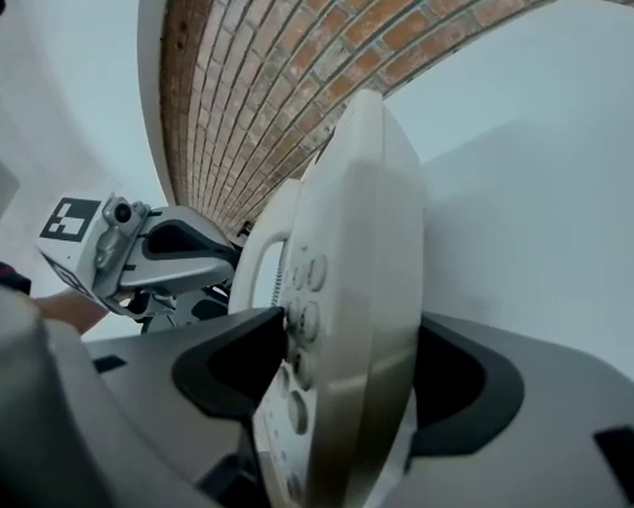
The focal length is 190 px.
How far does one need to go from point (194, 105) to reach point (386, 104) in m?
0.764

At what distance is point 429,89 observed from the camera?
0.243 m

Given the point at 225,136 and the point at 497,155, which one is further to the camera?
the point at 225,136

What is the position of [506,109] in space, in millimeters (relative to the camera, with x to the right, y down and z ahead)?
(212, -155, 119)

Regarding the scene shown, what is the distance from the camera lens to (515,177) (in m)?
0.119

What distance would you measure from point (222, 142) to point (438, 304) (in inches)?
38.27

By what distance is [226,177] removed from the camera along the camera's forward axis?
1.038m

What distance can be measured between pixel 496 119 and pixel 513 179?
85 millimetres

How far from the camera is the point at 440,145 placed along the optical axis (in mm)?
206

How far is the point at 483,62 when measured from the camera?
14.3 centimetres

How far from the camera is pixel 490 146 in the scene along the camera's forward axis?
0.476 ft

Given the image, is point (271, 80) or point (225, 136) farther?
point (225, 136)

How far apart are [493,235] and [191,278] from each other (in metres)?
0.268

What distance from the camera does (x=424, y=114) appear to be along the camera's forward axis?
24.2 centimetres

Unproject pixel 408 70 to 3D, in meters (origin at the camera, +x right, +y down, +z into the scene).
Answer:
(0.189, -0.389, 0.276)

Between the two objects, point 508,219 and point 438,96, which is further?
point 438,96

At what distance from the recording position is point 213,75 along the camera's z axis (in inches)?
17.79

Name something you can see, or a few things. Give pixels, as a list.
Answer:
- telephone [364, 269]
